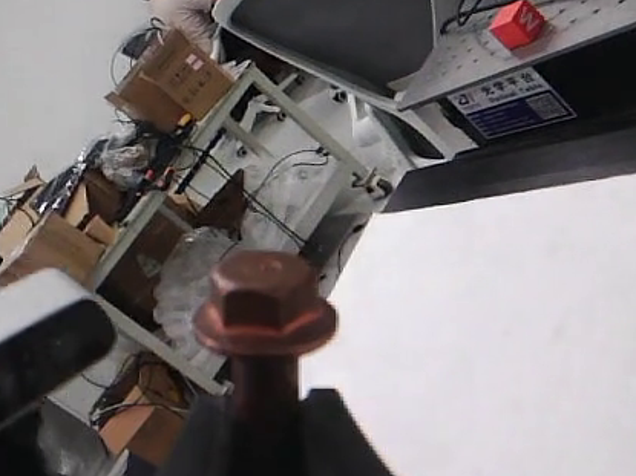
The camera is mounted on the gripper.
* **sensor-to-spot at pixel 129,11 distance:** 4.42 m.
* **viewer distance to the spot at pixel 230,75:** 2.90 m.
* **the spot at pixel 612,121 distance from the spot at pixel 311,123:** 2.43 m.
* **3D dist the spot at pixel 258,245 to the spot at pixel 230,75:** 0.73 m.
